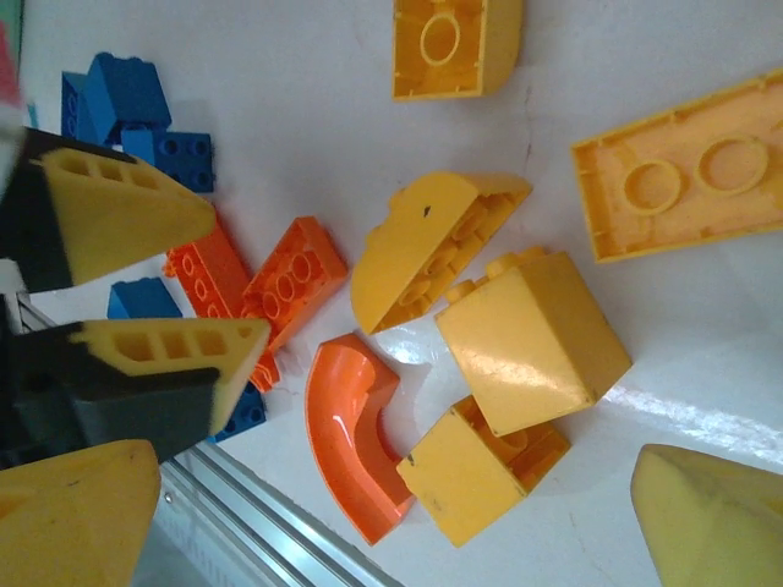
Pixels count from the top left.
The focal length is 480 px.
1. How far apart sideways are the gripper tips and the orange arch @ (x=349, y=440), and in what direction?
Left 1.9cm
2. how far is the orange arch @ (x=349, y=440) in front of gripper along the direction its pointing
8.4cm
